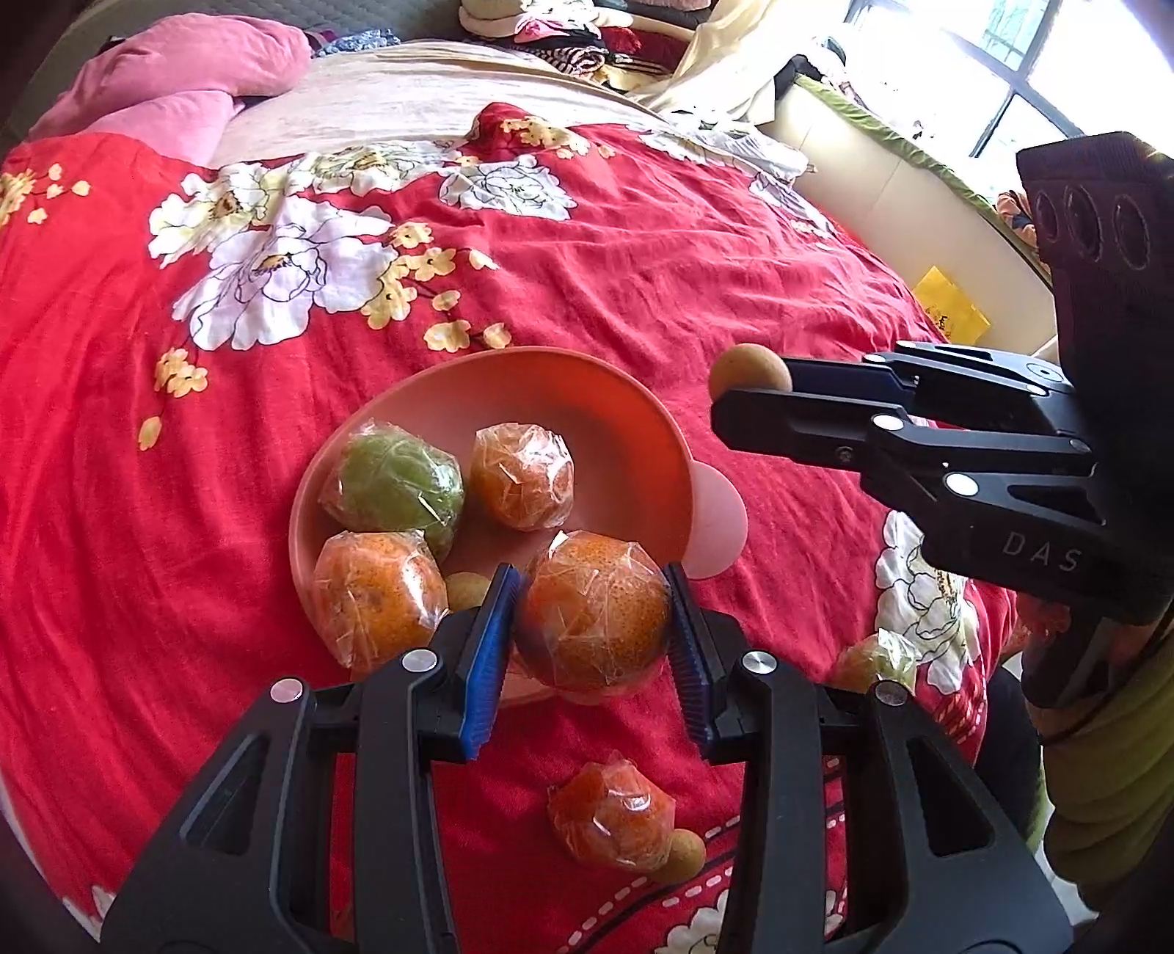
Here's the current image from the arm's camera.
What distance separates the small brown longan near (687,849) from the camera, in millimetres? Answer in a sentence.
Along the camera's viewing axis, the small brown longan near (687,849) is 111 millimetres out.
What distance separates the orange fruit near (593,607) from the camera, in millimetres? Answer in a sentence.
Along the camera's viewing axis, the orange fruit near (593,607) is 92 millimetres out.
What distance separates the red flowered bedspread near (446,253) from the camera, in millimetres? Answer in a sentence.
Along the camera's viewing axis, the red flowered bedspread near (446,253) is 229 millimetres out.
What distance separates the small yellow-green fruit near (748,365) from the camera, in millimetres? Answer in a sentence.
Along the camera's viewing axis, the small yellow-green fruit near (748,365) is 122 millimetres out.
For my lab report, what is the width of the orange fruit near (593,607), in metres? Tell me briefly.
Width-wise, the orange fruit near (593,607) comes in at 0.034 metres.
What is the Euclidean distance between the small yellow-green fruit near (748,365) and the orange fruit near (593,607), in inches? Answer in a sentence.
The estimated distance from the orange fruit near (593,607) to the small yellow-green fruit near (748,365) is 3.1 inches.
